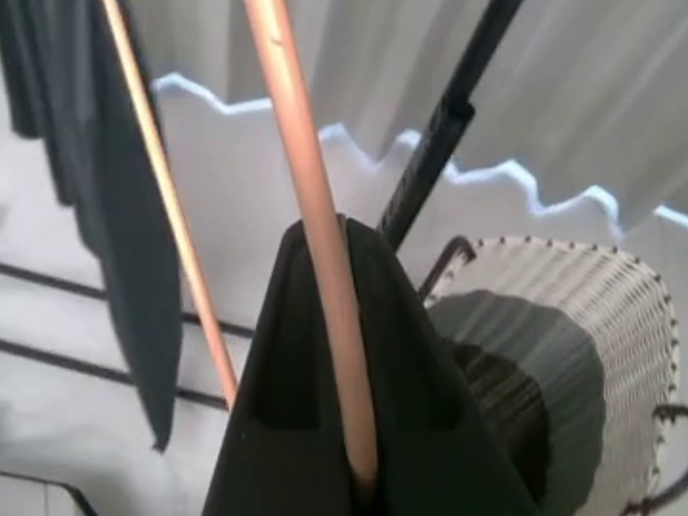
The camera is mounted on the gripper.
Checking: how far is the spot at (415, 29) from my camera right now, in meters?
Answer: Approximately 1.163 m.
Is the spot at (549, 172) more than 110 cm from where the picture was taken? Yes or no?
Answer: Yes
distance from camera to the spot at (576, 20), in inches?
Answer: Depth: 45.9 in.
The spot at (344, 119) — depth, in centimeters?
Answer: The depth is 144.8 cm.
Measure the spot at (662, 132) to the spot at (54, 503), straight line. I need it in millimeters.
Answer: Best guess: 1366 mm.
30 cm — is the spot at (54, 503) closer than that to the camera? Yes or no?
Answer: No
